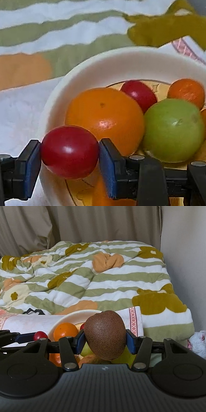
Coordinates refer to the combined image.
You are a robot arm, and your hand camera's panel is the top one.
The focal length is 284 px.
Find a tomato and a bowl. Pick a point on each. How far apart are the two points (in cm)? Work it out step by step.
Tomato: pixel (70, 151), depth ~ 14.2 cm
Bowl: pixel (110, 61), depth ~ 25.4 cm
Gap across the image ~ 6.4 cm
Depth gap = 25.4 - 14.2 = 11.2 cm
Straight-line distance = sqrt(gap across the image**2 + depth gap**2) = sqrt(6.4**2 + 11.2**2) = 12.9 cm
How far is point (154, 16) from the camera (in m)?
0.640
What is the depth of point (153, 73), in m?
0.269
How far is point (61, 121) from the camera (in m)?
0.218
